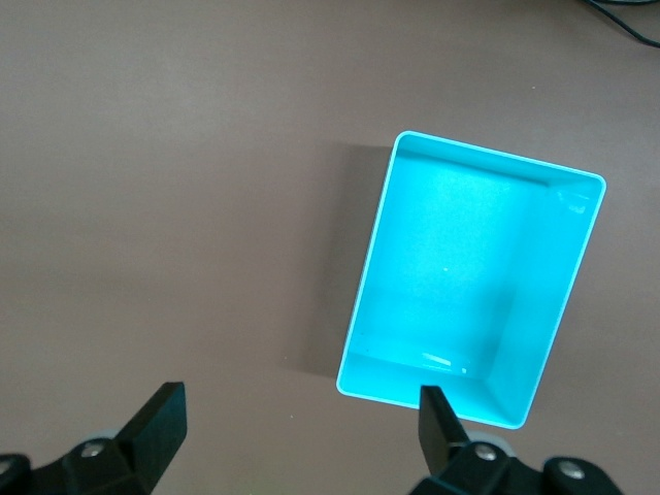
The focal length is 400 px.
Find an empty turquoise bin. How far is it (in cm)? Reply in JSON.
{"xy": [453, 268], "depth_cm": 56.1}
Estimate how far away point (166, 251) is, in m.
0.567
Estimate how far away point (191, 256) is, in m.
0.568
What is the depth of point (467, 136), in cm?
53.1
